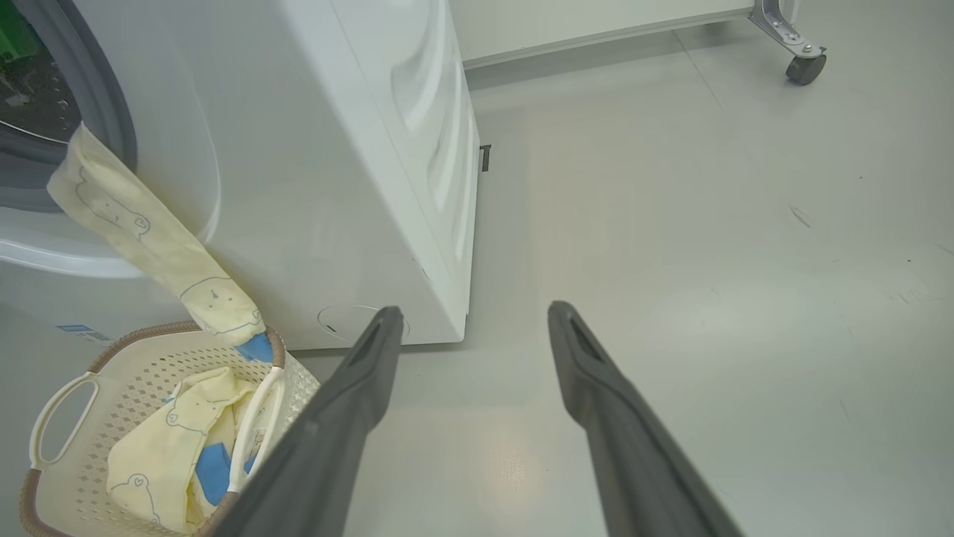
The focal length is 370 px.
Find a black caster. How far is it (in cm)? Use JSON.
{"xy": [806, 68], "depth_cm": 63.2}
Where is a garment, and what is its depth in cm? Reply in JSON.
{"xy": [153, 485], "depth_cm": 39.4}
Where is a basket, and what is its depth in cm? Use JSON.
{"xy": [164, 353], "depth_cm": 46.9}
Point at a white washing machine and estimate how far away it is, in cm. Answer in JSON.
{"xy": [279, 107], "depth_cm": 21.3}
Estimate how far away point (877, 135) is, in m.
0.565
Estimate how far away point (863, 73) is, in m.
0.650
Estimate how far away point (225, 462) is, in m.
0.427
